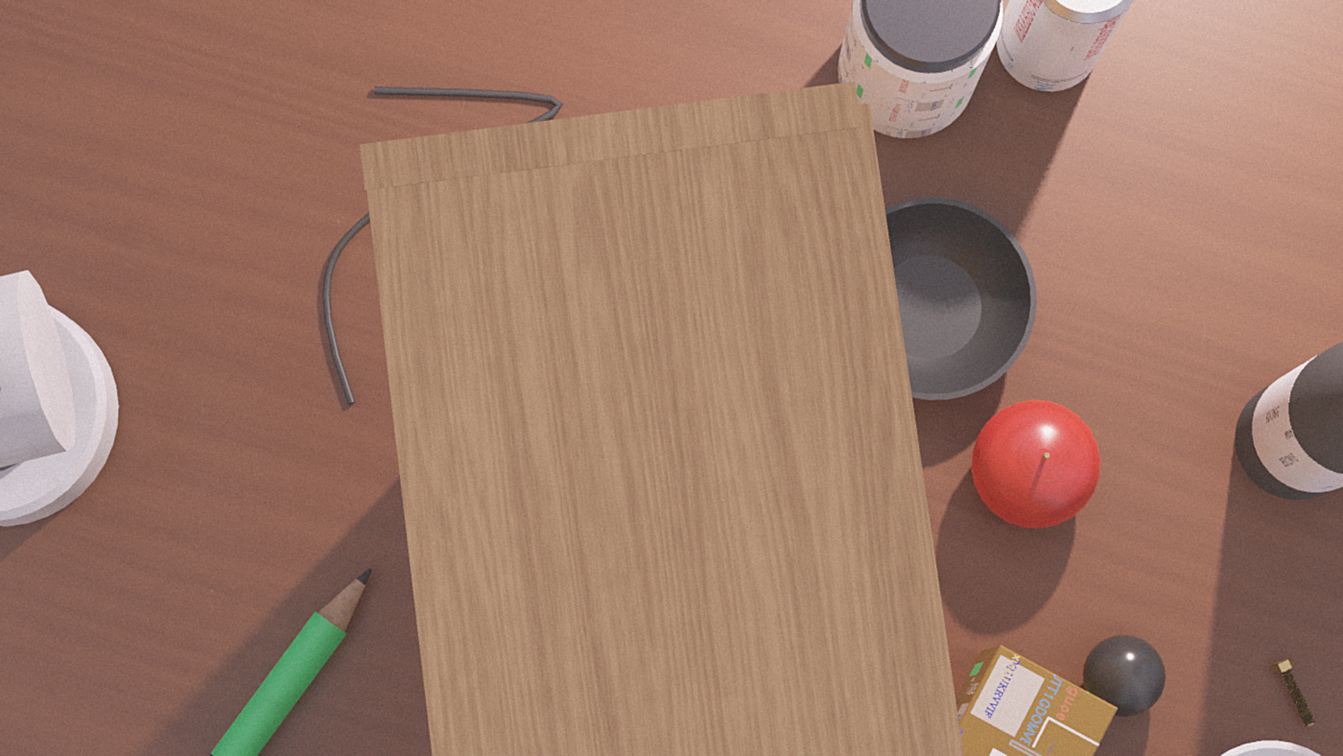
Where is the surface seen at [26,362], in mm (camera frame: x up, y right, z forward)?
(7, -287, 1162)

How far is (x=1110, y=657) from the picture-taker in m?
1.256

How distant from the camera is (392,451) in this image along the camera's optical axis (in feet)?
4.286

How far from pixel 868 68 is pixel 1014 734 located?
31.9 centimetres

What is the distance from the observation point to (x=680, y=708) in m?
0.765

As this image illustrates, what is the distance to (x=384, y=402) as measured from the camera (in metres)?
1.310

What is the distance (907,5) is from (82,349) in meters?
0.434

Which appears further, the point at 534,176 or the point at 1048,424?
the point at 1048,424

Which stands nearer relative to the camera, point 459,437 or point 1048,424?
point 459,437

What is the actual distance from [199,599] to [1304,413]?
542 mm

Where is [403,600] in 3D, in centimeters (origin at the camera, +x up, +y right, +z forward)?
(-11.0, -13.3, 129.6)

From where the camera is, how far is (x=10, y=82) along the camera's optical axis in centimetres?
133.4

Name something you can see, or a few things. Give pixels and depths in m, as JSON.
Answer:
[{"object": "bolt", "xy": [1293, 689], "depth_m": 1.283}, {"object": "bowl", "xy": [958, 295], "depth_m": 1.313}]

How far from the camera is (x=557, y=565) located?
77.1 centimetres

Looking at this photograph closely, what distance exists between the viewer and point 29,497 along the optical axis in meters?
1.268

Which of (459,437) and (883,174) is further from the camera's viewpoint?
(883,174)

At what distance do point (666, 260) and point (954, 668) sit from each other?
55.6cm

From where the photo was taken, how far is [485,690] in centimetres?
76.6
